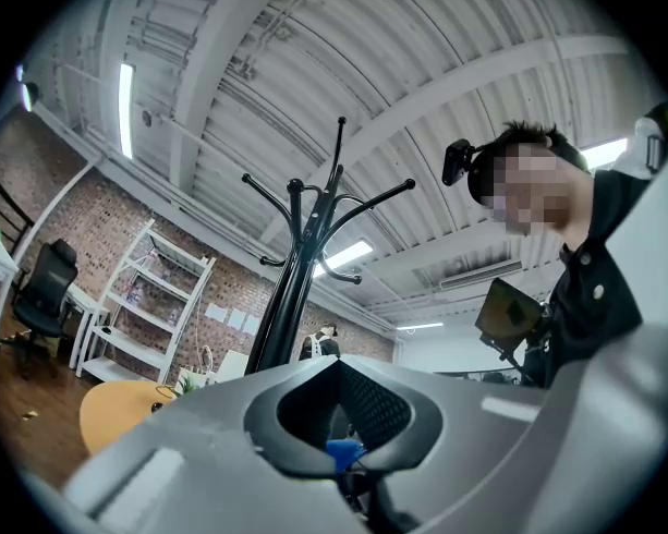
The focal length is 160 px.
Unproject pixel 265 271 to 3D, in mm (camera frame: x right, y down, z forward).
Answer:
(-1281, 87, 2938)

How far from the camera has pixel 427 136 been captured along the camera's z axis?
1.193m

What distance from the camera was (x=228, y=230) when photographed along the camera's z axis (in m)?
2.326

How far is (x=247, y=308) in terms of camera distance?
2.552 metres

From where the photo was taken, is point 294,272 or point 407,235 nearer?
point 294,272

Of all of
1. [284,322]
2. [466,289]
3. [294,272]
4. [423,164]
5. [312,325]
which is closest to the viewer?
[284,322]

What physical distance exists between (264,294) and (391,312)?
9.749 feet

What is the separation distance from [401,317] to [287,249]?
11.462ft

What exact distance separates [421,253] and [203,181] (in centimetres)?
356.5

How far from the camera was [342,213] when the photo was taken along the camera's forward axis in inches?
86.62

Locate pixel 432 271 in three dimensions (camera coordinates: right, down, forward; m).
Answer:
(1.810, 0.079, 2.772)

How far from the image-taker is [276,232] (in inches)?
92.61

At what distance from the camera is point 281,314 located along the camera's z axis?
22.9 cm

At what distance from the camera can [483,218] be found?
1.662 meters

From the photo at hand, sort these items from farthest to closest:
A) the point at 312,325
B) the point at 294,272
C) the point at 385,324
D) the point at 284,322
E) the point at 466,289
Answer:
the point at 385,324
the point at 312,325
the point at 466,289
the point at 294,272
the point at 284,322

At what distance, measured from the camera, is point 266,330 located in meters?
0.217

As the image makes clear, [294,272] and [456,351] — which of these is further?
[456,351]

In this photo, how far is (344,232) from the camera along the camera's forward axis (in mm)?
2503

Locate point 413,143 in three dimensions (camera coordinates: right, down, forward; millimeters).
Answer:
(758, -1201, 1287)

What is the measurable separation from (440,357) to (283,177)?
5459 mm

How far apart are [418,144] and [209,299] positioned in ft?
10.945

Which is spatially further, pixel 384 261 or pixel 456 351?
pixel 456 351

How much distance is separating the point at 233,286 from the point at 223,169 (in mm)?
1803
